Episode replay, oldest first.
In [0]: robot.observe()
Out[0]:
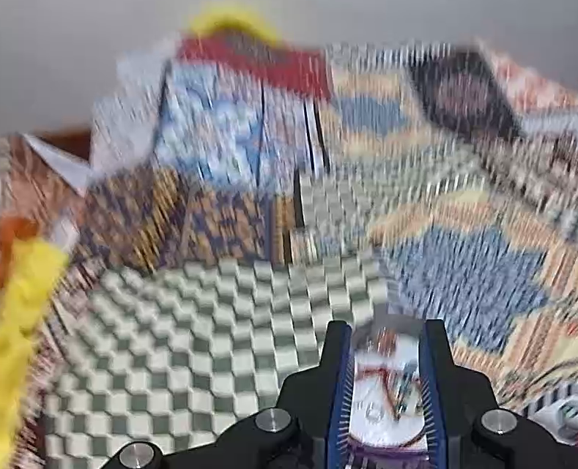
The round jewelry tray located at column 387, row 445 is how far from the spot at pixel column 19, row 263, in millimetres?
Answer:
That's roughly 454 mm.
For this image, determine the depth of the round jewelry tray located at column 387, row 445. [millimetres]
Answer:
Estimated at 227 mm.
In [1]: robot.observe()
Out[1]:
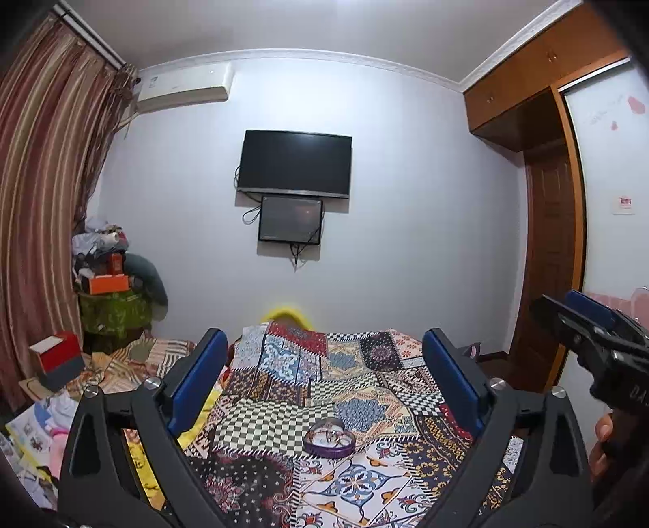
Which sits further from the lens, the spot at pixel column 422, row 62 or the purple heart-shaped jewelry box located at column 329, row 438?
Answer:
The farther one is the spot at pixel column 422, row 62.
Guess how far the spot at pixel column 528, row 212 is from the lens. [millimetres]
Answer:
About 1684 mm.
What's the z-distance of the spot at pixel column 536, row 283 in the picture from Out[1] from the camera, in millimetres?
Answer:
Estimated at 1566 mm.
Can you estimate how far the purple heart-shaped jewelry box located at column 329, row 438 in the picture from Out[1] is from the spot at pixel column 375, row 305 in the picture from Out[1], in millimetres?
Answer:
Looks like 1360 mm.
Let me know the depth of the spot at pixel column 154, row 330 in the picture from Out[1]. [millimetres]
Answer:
1566 mm or so.
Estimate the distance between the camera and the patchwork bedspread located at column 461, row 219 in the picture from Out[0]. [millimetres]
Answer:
That's 385 mm.
